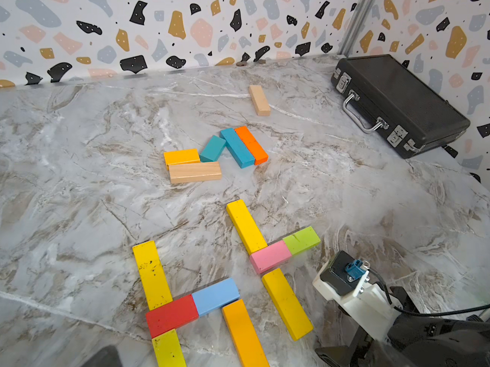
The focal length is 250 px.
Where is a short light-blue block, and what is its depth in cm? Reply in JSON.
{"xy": [220, 292], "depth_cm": 34.3}
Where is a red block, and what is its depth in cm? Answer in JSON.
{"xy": [178, 313], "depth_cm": 32.1}
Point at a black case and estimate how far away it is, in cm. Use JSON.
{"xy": [419, 121], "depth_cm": 56.2}
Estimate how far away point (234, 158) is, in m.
0.49
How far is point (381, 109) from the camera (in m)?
0.59
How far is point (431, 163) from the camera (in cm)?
60.3
